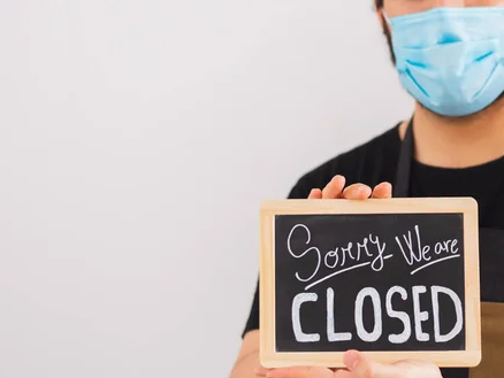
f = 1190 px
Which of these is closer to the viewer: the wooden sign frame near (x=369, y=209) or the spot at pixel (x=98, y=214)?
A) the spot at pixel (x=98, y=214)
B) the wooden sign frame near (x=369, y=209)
B)
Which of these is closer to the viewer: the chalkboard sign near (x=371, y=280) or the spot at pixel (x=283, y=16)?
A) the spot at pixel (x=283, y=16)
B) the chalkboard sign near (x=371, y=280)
B)
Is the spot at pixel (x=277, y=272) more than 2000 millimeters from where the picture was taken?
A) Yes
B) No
B)
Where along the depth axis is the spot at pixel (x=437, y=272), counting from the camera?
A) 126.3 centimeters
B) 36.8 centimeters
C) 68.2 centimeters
A)
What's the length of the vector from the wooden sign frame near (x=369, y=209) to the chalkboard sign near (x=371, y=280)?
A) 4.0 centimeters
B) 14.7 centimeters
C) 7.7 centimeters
C)
